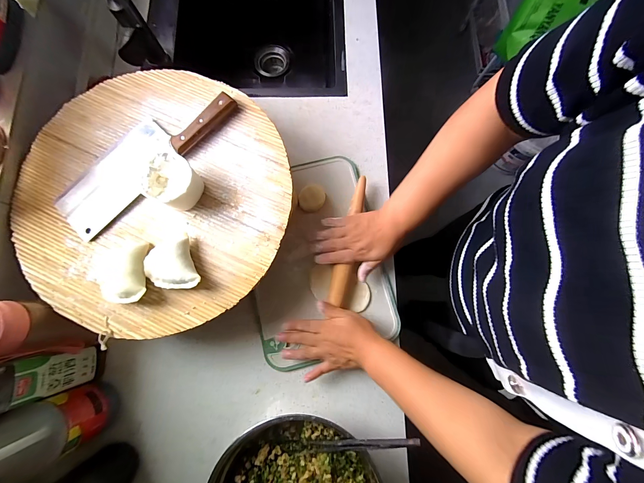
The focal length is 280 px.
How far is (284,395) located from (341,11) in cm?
87.0

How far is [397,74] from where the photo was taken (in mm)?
2162

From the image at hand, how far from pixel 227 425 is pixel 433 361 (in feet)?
3.003

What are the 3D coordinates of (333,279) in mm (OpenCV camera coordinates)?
(21, 69, 499)

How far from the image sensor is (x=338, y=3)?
0.688m

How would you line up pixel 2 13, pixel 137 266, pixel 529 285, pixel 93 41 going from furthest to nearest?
pixel 93 41, pixel 2 13, pixel 137 266, pixel 529 285

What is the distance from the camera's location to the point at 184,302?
0.402 metres

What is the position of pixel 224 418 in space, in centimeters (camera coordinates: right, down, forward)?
(-17.5, 31.8, 49.3)

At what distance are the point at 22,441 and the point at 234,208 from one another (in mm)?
381

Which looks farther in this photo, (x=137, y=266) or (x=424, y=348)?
(x=424, y=348)

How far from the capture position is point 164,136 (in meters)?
0.449

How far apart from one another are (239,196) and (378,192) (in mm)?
285

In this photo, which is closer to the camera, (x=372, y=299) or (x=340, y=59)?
(x=372, y=299)

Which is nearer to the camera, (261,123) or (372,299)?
(261,123)

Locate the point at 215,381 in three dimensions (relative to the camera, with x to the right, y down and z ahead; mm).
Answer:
(-195, 258, 507)

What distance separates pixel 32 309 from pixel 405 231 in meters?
0.562

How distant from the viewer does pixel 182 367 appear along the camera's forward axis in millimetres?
509

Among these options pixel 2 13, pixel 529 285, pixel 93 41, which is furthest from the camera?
pixel 93 41

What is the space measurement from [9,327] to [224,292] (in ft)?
0.873

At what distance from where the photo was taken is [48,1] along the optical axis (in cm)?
51.5

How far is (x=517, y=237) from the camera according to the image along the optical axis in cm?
25.3

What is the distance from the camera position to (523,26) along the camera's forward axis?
3.430 feet

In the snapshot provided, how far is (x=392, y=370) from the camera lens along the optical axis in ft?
1.277
